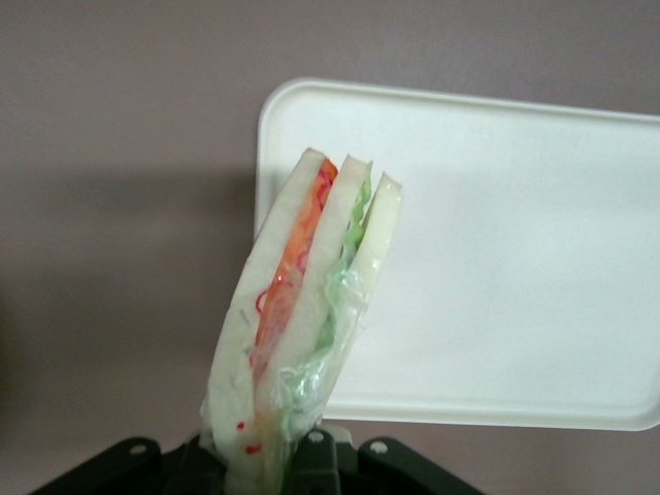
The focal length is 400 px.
Prompt: Tell me: the point at [188, 353] or the sandwich at [304, 321], which is nearer the camera?
Response: the sandwich at [304, 321]

Prompt: Checking: how far is the sandwich at [304, 321] from the point at [218, 61]?
Response: 22.4 cm

Prompt: I'd like the distance from the camera to the point at [435, 45].
Response: 28.1 cm

